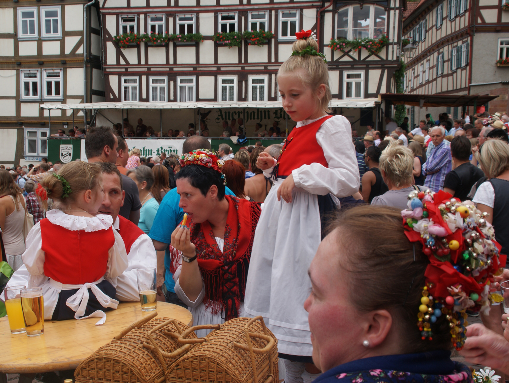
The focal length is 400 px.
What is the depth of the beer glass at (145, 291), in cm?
217.2
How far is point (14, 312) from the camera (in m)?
1.93
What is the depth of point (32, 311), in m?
1.89
